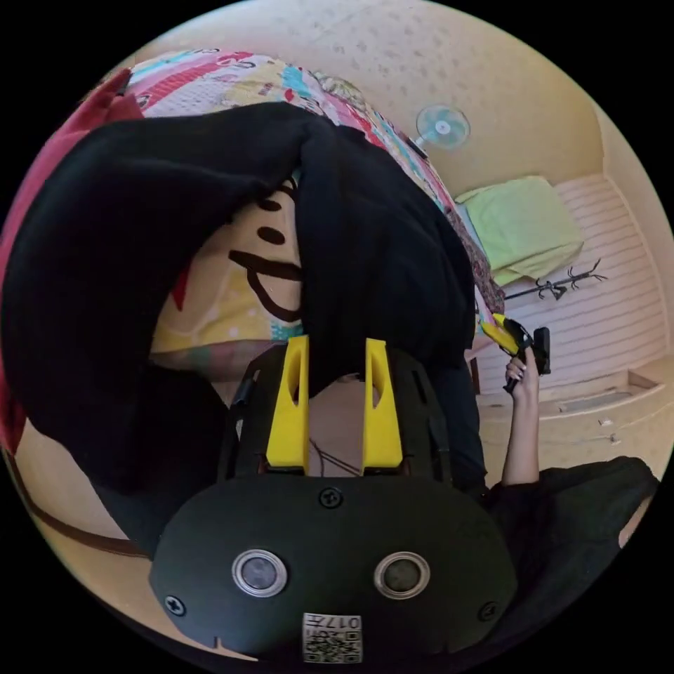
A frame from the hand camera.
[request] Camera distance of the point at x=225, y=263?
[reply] I'd estimate 5.0 in.
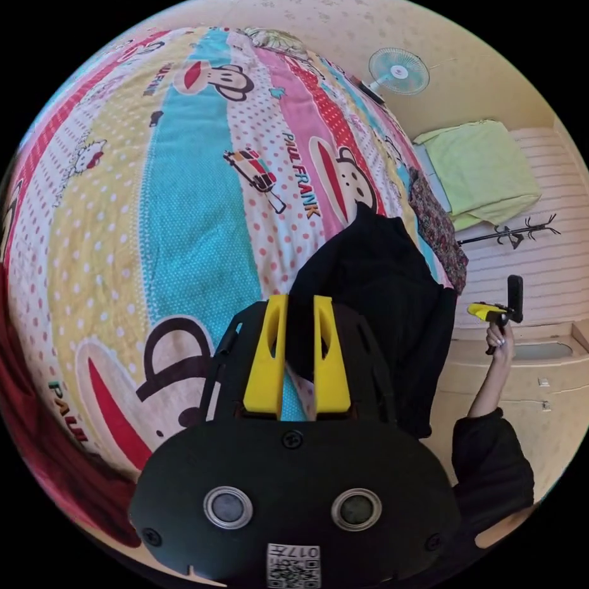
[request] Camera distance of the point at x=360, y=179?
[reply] I'd estimate 12.7 in.
